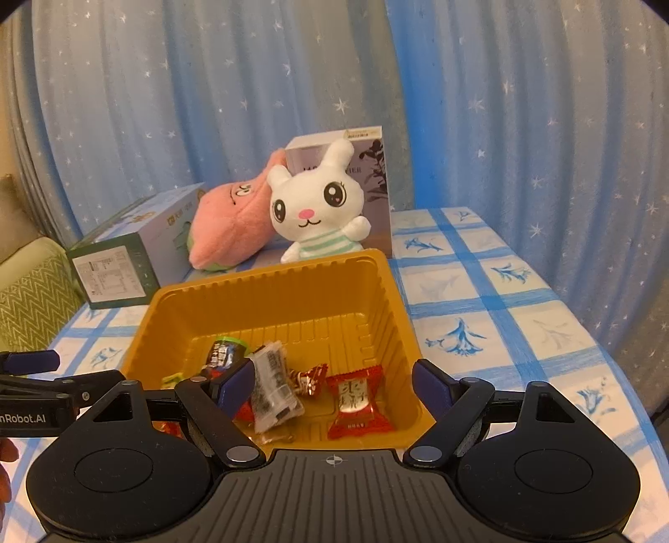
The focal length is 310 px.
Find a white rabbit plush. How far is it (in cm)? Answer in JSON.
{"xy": [320, 208], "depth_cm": 35.1}
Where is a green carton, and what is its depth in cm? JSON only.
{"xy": [121, 267], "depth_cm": 41.7}
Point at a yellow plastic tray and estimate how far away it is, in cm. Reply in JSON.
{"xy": [275, 288], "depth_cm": 33.7}
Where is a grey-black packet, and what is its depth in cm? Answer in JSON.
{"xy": [274, 387], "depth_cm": 24.6}
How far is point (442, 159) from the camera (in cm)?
57.7
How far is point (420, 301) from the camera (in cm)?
36.9
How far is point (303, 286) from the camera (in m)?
0.338
